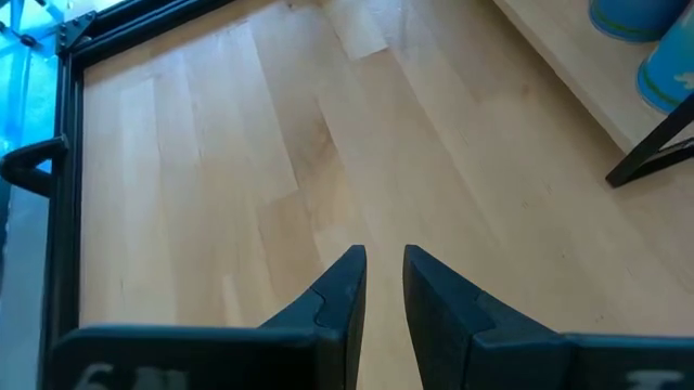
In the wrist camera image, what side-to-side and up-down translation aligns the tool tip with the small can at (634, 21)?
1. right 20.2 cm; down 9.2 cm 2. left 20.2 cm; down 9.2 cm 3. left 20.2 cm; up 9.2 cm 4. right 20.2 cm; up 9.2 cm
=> 4.
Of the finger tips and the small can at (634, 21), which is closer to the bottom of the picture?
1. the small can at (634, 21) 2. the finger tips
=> 2.
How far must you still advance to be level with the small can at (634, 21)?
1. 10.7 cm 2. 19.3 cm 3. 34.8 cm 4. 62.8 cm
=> 2.
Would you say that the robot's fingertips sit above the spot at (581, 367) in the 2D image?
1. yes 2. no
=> 1.
